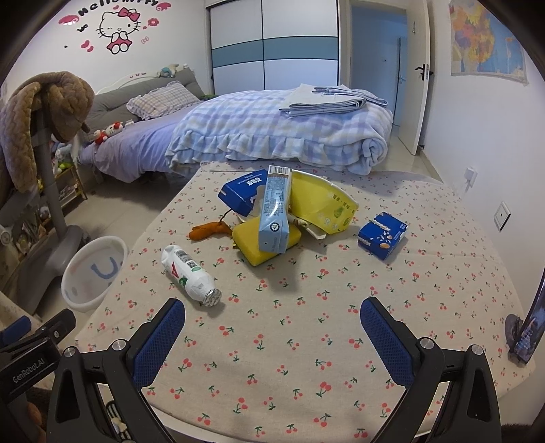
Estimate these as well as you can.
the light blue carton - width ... 3.1 cm
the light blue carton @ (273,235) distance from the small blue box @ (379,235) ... 17.7 cm
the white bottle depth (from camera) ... 23.8 cm
